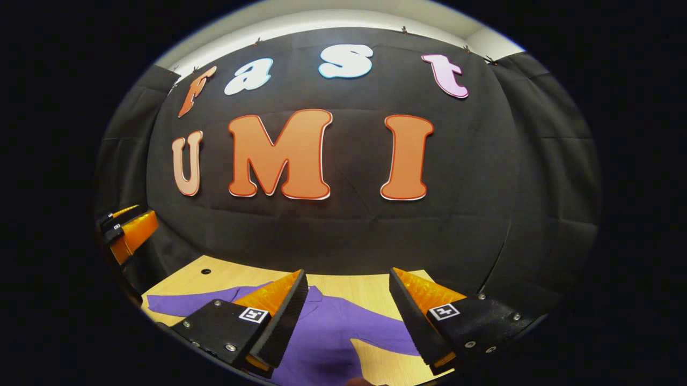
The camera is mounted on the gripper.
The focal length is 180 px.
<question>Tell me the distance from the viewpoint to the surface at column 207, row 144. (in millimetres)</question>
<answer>470mm from the camera.</answer>
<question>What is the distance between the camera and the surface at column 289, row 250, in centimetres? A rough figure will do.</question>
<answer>The depth is 60cm.</answer>
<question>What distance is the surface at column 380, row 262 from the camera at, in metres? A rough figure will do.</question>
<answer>0.63m, roughly.</answer>
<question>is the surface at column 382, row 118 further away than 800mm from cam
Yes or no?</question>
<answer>no</answer>
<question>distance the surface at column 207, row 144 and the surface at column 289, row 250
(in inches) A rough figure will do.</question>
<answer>roughly 22in</answer>
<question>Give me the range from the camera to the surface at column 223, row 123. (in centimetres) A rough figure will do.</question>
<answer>Close to 45cm.</answer>
